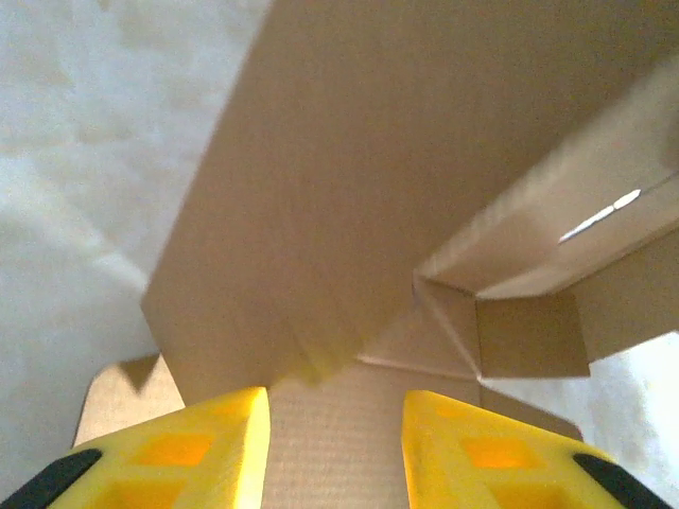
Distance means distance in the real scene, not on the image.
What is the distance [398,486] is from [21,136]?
196 millimetres

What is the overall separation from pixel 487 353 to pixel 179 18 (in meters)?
0.232

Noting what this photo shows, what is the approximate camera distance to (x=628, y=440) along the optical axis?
0.281 meters

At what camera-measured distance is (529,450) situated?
6.7 cm

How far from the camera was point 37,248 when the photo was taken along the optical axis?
0.133 metres

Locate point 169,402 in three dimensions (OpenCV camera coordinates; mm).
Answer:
(-55, 49, 140)

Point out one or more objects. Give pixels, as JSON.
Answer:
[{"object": "cardboard panel", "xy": [350, 159]}]

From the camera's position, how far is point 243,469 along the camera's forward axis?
0.233 ft

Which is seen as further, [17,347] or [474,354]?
[474,354]

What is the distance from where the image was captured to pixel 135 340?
5.52 inches

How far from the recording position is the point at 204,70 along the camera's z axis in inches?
7.48

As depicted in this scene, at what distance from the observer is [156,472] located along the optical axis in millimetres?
59

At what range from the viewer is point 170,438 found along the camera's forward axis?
0.071m

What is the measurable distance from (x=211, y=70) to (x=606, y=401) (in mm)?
318

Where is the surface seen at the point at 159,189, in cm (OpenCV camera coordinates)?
(-6.7, -2.7, 16.2)

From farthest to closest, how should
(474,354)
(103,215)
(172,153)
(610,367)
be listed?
(610,367) → (474,354) → (172,153) → (103,215)

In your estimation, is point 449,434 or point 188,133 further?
point 188,133

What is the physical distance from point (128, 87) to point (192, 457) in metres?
0.152
